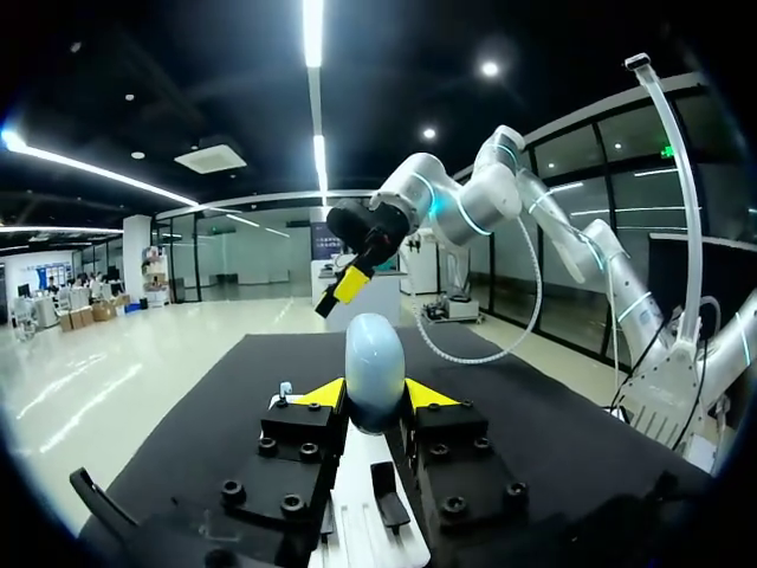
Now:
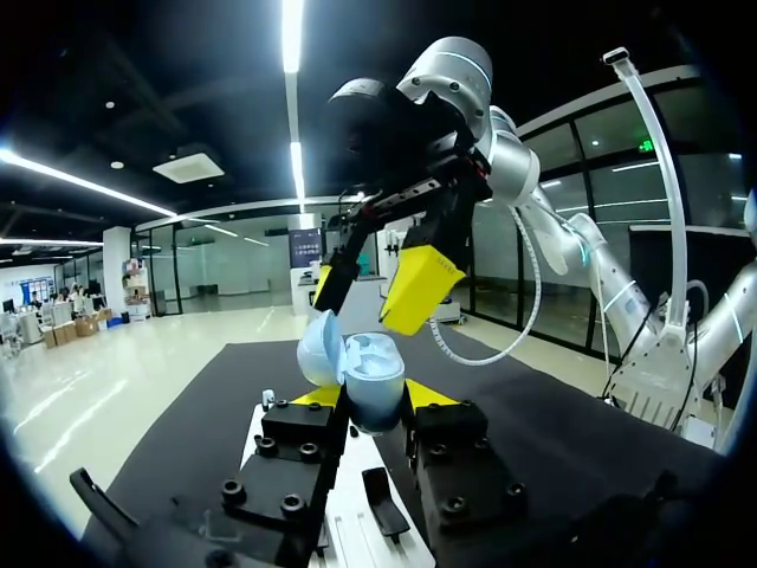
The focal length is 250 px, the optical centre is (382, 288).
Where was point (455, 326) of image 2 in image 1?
[472, 325]
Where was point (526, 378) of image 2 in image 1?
[534, 382]
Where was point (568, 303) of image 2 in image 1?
[586, 308]
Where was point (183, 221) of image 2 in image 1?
[205, 211]
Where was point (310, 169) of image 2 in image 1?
[333, 162]
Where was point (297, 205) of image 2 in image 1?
[319, 197]
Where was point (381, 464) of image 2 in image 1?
[389, 458]
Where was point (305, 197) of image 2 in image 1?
[328, 189]
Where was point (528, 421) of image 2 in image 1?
[533, 427]
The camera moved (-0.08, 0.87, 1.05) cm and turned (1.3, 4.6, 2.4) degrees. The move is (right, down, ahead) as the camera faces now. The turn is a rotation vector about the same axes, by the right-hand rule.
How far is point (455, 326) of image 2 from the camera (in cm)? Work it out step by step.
Match in image 1: (472, 325)
Lens distortion: small
With the camera's turn undone = (472, 325) rotated by (-1.3, -4.6, -2.4) degrees = (452, 326)
Shift in x = 452 - 455 = -3 px, too small to triangulate
Estimated depth: about 299.6 cm
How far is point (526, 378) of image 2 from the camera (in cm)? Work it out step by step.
Match in image 1: (534, 382)
Lens distortion: too large to triangulate
Estimated depth: about 37.6 cm
